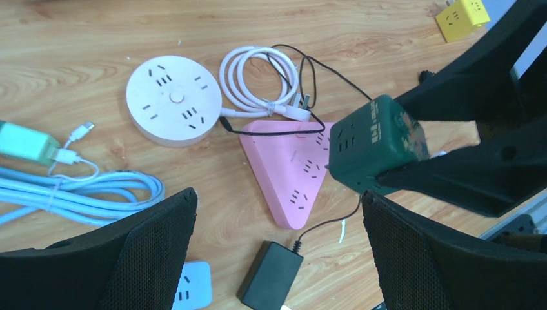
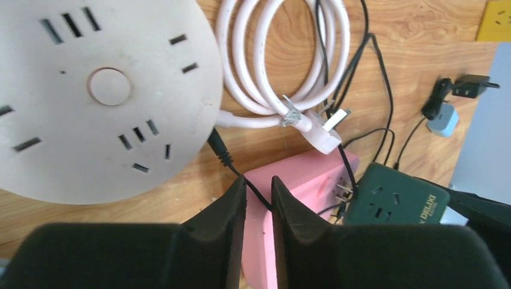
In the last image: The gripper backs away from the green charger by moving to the left.
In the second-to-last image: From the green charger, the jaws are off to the left as seen in the photo.
